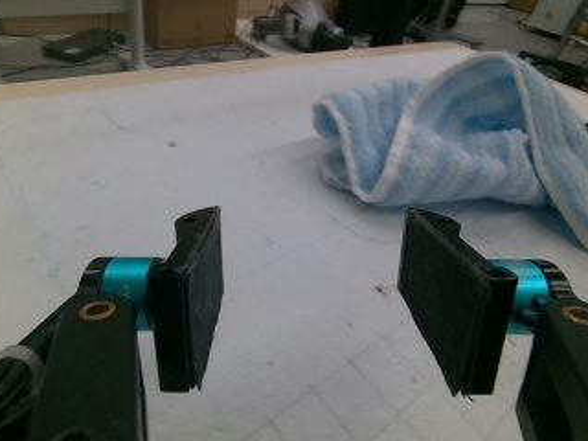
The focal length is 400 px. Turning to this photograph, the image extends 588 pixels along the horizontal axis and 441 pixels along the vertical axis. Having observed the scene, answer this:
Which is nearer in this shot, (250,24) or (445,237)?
(445,237)

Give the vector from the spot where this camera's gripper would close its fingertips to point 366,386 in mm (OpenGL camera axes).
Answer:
(23, -54, -34)

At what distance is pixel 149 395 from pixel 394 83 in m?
0.223

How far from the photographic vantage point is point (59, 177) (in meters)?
0.208

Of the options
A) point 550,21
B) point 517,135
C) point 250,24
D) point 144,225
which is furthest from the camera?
point 550,21

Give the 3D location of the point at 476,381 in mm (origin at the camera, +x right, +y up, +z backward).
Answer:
(34, -30, -75)

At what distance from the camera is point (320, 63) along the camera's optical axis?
1.401 feet

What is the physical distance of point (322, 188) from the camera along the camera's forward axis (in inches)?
9.64

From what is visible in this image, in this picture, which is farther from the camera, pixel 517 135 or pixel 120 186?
pixel 517 135

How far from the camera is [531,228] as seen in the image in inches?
9.91

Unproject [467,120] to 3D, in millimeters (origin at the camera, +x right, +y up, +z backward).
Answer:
(106, 61, -249)

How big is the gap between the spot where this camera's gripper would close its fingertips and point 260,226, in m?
0.095

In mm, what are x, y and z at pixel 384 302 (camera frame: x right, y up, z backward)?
(41, -37, -182)

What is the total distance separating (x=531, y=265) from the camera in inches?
3.17

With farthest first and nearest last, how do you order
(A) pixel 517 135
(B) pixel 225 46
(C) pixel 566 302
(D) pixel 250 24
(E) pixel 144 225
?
(D) pixel 250 24 → (B) pixel 225 46 → (A) pixel 517 135 → (E) pixel 144 225 → (C) pixel 566 302

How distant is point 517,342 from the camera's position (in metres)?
0.179

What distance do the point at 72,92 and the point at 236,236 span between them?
189mm

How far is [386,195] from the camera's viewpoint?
22.6cm

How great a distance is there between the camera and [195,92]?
1.041ft

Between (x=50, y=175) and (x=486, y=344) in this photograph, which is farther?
(x=50, y=175)

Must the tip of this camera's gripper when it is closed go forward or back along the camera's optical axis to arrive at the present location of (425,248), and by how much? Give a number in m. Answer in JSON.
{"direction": "back", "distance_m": 0.022}

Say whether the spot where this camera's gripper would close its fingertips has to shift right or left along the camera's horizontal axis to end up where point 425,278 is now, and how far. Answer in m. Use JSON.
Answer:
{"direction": "right", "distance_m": 0.026}

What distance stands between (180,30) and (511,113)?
223.0 cm

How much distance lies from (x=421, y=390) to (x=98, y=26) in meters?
2.376

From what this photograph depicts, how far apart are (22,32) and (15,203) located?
228.0 cm

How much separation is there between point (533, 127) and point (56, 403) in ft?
0.886

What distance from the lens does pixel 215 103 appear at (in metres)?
0.308
